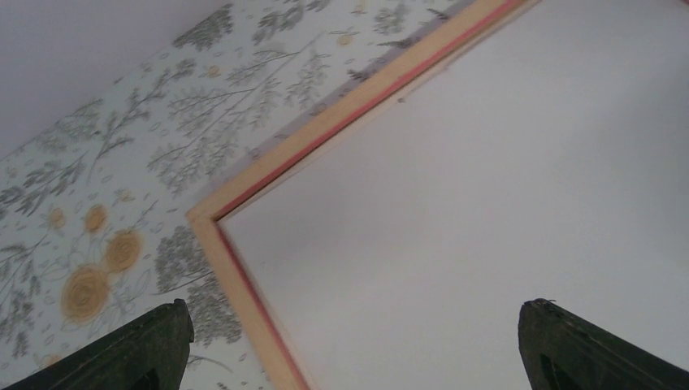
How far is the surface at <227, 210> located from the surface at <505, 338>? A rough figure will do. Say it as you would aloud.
one hundred eighty-two millimetres

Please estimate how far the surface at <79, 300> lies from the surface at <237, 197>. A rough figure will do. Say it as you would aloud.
one hundred forty-eight millimetres

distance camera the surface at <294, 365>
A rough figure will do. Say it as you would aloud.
two hundred five millimetres

